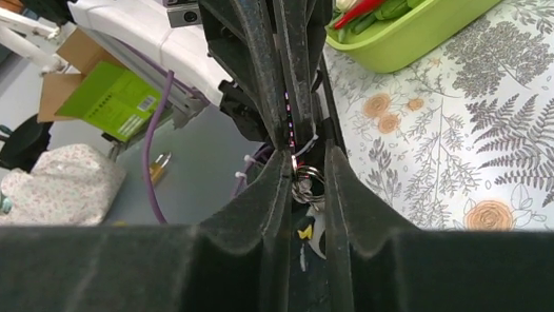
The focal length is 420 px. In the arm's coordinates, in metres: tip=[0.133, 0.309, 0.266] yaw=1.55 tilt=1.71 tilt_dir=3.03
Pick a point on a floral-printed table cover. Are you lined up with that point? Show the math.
Floral-printed table cover: at (497, 133)
Spot straight below the gripper: (310, 154)
Gap right in the image: about 0.053 m
Gap up in the image: about 0.187 m
Image right, in the arm's axes = (cos(yaw), sin(yaw)) = (cos(1.55), sin(1.55)) = (0.021, 1.000)
Image up, in the arm's axes = (-sin(yaw), cos(yaw)) = (-1.000, 0.021)
Move = gap right * image right + gap up * image up = 0.053 * (0.021, 1.000) + 0.187 * (-1.000, 0.021) = (-0.186, 0.057) m
Target = tip + move = (0.133, 0.309) + (-0.186, 0.057) = (-0.053, 0.366) m
Distance to move = sqrt((-0.186)^2 + 0.057^2) = 0.195 m
Lined up (within 0.02 m)? 0.195 >= 0.02, so no
